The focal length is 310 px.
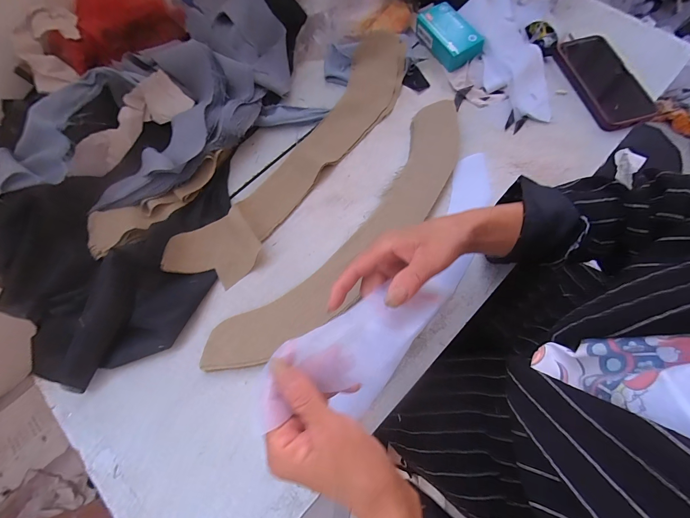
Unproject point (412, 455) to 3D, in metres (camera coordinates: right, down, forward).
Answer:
(0.087, 0.252, 0.393)

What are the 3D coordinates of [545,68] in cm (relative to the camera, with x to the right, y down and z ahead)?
(31.1, -29.6, 47.5)

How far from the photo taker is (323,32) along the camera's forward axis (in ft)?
1.61

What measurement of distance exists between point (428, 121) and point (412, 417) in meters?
0.42

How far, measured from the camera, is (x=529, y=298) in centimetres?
42.2

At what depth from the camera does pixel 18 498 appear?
2.301ft

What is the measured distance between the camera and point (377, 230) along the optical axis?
38.6 centimetres

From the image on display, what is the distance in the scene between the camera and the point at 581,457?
195 mm

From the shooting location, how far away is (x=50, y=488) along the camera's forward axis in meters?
0.70

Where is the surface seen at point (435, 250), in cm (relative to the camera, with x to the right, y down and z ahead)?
(7.4, -0.7, 24.9)

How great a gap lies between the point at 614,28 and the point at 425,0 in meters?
0.31

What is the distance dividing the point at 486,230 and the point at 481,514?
32.7 centimetres

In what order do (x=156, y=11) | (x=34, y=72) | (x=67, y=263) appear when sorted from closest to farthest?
1. (x=67, y=263)
2. (x=34, y=72)
3. (x=156, y=11)

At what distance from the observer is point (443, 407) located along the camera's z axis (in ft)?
1.28

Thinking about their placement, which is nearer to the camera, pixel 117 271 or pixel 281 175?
pixel 117 271

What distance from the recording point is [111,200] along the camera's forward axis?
39.3cm

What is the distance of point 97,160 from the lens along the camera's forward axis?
0.41 m

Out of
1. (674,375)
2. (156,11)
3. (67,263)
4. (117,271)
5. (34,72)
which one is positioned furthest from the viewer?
(156,11)

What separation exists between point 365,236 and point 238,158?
0.754 feet

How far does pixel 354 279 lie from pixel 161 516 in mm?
316

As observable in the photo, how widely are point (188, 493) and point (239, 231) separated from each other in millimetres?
291

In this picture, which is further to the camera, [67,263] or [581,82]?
[581,82]

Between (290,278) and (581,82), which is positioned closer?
(290,278)
